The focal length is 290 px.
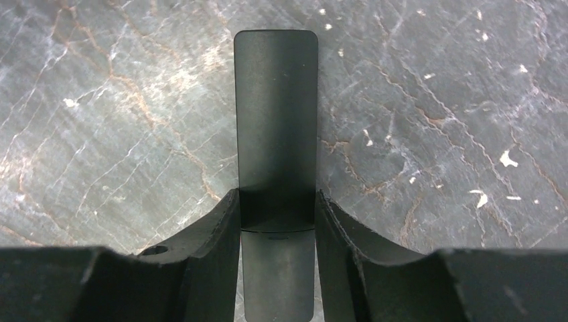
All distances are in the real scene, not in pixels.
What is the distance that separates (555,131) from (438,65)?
7.4 cm

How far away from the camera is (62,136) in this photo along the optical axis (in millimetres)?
145

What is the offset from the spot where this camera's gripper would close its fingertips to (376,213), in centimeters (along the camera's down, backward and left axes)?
(1.1, -0.8, -5.3)

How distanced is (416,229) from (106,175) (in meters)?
0.17

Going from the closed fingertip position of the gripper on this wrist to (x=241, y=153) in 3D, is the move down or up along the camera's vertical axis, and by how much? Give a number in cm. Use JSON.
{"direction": "up", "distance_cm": 2.1}

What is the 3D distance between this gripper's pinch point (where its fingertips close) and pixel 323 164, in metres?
0.03

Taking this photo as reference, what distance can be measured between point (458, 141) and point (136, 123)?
16.6 cm

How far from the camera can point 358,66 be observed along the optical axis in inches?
5.59

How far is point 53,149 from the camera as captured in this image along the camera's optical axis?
0.15 meters

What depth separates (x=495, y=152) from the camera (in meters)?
0.15

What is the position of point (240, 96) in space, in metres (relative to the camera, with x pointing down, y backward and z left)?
(-0.030, -0.133, 0.019)

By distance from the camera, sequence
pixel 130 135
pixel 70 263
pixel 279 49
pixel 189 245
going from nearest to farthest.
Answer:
1. pixel 70 263
2. pixel 189 245
3. pixel 279 49
4. pixel 130 135

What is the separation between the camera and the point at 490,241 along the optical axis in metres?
0.16

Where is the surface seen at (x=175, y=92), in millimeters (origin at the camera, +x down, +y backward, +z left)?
(-34, -143, 53)

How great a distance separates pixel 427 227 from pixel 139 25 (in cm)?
18.1

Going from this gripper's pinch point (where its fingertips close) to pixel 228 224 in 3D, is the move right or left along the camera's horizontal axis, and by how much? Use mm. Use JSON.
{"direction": "left", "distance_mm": 17}

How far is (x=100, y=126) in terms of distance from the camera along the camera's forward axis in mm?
145

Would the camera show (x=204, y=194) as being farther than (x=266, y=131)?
Yes

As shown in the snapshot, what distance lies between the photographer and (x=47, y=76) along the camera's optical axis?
0.14 metres

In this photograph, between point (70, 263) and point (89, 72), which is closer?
point (70, 263)

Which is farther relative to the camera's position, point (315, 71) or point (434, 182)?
point (434, 182)

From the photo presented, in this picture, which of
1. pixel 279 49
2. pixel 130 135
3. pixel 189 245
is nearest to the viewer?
pixel 189 245

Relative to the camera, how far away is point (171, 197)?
0.15 metres

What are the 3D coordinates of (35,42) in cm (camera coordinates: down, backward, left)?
(-5.7, -13.6, 11.7)

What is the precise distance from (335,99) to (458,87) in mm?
63

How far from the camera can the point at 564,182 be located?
157 millimetres

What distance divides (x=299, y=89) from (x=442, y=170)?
0.09 meters
